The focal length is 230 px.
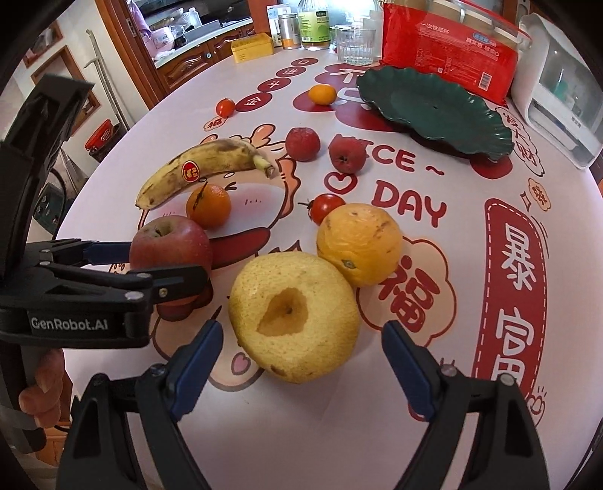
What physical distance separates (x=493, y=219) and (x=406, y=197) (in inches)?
3.89

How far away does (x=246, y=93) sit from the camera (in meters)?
0.30

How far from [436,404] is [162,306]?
200 mm

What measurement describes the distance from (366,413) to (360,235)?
116mm

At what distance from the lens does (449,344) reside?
0.440ft

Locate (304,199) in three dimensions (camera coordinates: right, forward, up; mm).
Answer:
(2, 194, 52)

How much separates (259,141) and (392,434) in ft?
0.99

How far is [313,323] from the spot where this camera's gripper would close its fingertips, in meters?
0.03

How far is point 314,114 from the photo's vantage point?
24.9 cm

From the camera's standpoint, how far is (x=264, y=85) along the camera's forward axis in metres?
0.31

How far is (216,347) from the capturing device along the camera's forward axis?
0.10 meters

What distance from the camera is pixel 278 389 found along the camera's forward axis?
0.449 ft

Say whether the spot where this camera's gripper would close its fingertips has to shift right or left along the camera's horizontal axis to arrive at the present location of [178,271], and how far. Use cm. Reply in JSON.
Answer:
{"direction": "left", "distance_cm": 6.8}

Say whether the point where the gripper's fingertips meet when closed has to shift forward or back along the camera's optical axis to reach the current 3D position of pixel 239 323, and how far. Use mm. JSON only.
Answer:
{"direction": "back", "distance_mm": 22}

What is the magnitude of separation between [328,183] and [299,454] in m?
0.22

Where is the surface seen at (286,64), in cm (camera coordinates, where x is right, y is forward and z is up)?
(-3.3, 35.0, 40.4)

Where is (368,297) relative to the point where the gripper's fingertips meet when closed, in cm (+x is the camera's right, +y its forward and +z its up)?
(4.5, 2.6, 1.0)

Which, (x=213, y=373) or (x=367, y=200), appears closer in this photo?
(x=213, y=373)

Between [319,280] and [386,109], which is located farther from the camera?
[386,109]

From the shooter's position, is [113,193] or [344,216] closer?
[344,216]

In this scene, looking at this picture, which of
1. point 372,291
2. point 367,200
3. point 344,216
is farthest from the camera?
point 367,200

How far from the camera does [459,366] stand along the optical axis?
0.414 ft

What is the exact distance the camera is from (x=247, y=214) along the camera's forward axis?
195 mm

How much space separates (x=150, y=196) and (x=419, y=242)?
0.853 ft

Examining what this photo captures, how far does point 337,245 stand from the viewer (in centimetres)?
12.5

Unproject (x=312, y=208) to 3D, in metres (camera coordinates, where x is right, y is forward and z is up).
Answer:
(0.008, 0.169, 0.038)

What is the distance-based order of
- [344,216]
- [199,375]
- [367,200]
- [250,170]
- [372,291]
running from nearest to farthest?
1. [199,375]
2. [344,216]
3. [372,291]
4. [367,200]
5. [250,170]
